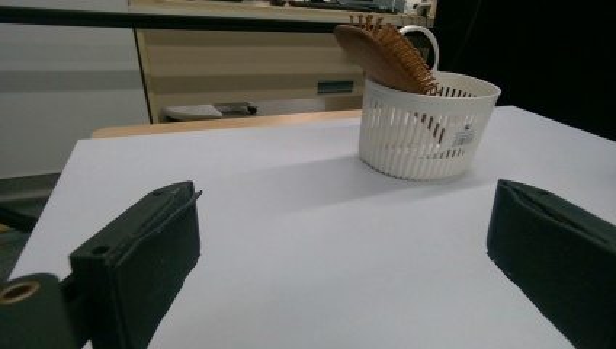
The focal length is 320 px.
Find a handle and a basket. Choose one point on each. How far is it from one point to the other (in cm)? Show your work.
Handle: pixel (416, 28), depth ≈ 37.9 cm
Basket: pixel (422, 130), depth ≈ 33.1 cm
Gap across the image ≈ 13.0 cm
Depth gap = 37.9 − 33.1 = 4.8 cm
Straight-line distance = √(gap across the image² + depth gap²) = √(13.0² + 4.8²) = 13.9 cm
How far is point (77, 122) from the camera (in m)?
1.265
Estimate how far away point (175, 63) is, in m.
1.332
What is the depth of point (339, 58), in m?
1.614
